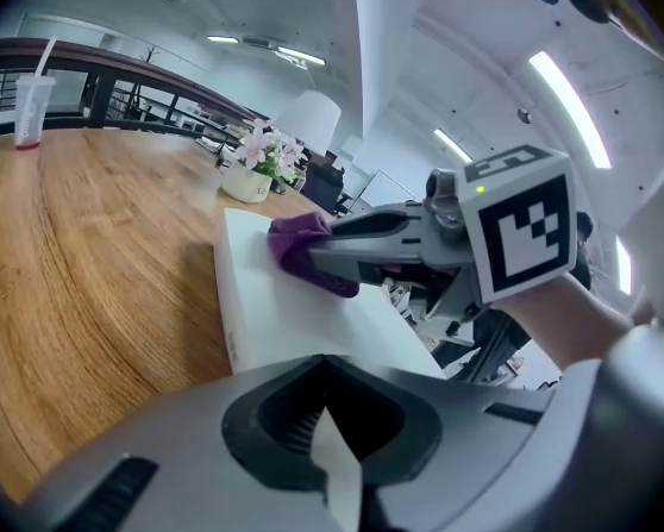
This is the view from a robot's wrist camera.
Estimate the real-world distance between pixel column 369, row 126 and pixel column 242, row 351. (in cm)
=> 481 cm
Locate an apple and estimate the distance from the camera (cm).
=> Not in the image
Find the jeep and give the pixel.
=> No jeep in view
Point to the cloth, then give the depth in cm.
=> column 296, row 246, 16 cm
